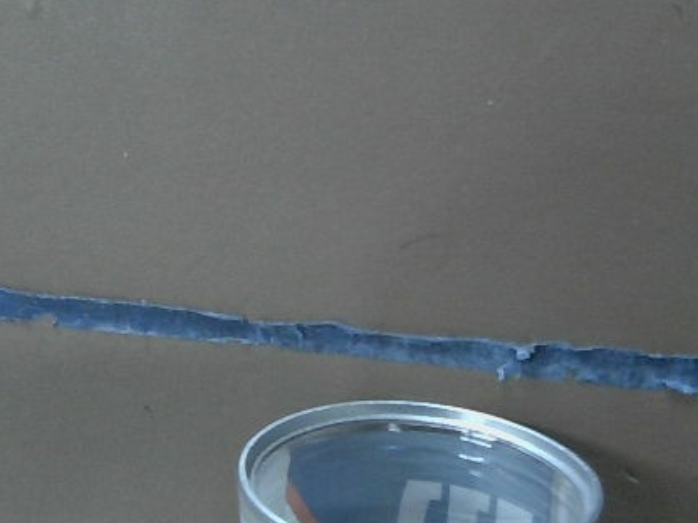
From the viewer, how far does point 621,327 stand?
0.635ft

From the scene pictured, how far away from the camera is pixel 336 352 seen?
206mm

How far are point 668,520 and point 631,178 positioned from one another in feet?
0.290

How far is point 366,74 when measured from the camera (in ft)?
0.632

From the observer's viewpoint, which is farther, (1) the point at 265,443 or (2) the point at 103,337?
(2) the point at 103,337

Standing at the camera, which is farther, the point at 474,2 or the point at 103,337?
the point at 103,337

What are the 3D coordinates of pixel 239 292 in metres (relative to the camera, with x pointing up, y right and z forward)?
(-0.008, -0.029, 0.207)

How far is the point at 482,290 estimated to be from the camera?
19.7 centimetres

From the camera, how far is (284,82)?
196 millimetres

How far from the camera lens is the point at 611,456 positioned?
199 mm

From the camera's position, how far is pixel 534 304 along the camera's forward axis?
0.196 meters

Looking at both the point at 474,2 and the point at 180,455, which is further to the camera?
the point at 180,455

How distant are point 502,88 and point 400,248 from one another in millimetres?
47

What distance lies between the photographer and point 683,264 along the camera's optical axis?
0.189 metres

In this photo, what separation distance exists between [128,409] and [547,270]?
0.120 metres

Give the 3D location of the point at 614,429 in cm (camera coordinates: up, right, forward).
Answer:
(-4.3, 6.7, 19.8)

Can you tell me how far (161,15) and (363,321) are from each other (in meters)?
0.093

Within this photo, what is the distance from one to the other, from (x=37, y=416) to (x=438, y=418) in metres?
0.113

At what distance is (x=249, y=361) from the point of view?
210 millimetres

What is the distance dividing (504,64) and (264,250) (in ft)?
0.251

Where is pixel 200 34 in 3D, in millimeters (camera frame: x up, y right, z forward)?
(58, -38, 197)
